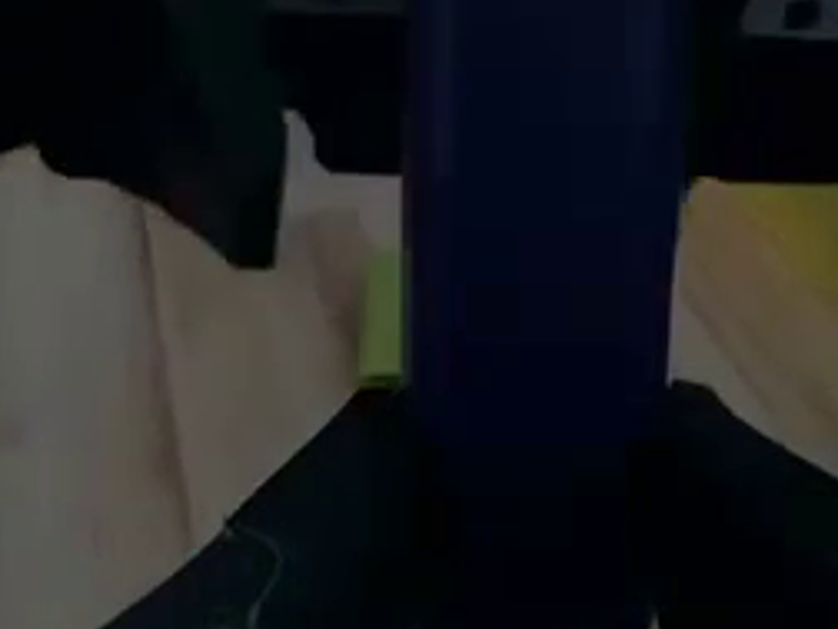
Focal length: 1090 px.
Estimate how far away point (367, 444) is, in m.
0.09
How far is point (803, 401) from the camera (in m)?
0.40
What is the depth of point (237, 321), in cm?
43.8
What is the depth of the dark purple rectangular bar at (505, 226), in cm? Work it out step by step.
Actual size ≈ 2.3 cm
Edges: (407, 222), (672, 233)
Size in pixels = √((672 - 407)² + (233 - 222)²) = 265 px
Depth = focal length · actual size / size in pixels = 1090 · 2.3 / 265 = 9.5 cm
